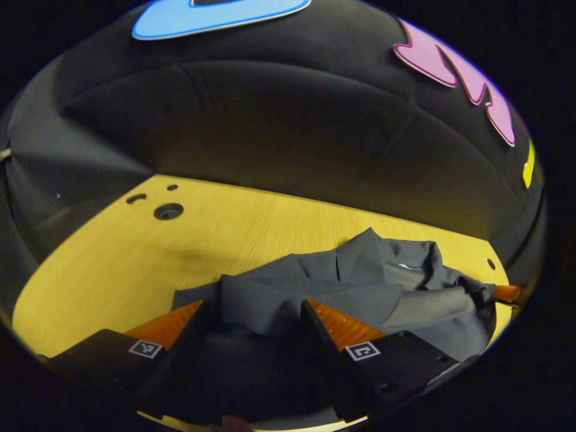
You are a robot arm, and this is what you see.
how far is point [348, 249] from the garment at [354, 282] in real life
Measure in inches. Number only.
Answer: 2.3
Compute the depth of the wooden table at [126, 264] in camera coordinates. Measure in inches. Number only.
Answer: 7.0
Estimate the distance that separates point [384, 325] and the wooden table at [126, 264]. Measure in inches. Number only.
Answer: 13.1
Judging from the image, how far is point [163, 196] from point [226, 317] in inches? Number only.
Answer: 11.4
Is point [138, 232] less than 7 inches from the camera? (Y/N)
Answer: N
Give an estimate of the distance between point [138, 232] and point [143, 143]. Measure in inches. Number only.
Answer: 8.4
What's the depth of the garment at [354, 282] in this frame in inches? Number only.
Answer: 8.4
